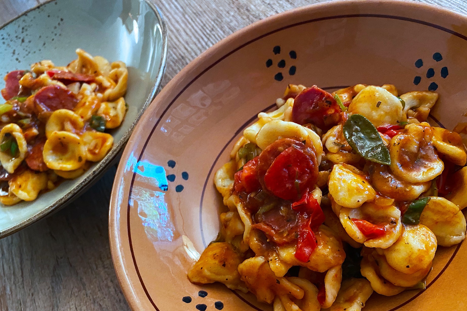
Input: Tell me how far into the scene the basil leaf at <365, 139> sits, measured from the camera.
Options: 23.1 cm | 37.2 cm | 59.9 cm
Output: 23.1 cm
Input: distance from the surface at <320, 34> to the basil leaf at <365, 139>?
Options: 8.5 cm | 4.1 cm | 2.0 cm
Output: 8.5 cm
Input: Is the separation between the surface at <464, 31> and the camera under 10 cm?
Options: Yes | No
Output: No
